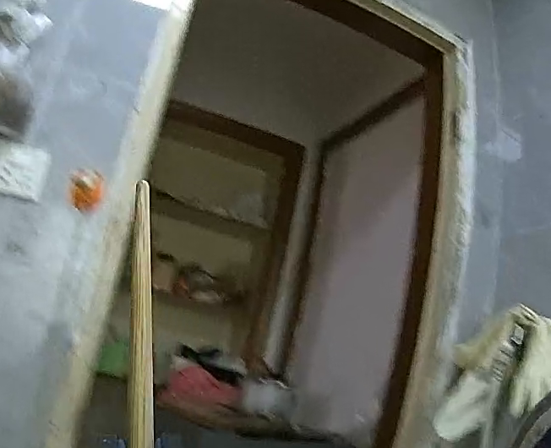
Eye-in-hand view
In this image, the depth of the doorway at x=297, y=341 is roughly 2.04 metres.
Relative to the camera, point x=319, y=240 sits at a depth of 2.16 metres.
The estimated depth of the single wooden chopstick at x=139, y=358 from the camera is 0.13 metres.
From the viewpoint of this photo, point x=400, y=363 is 1.14 metres away.
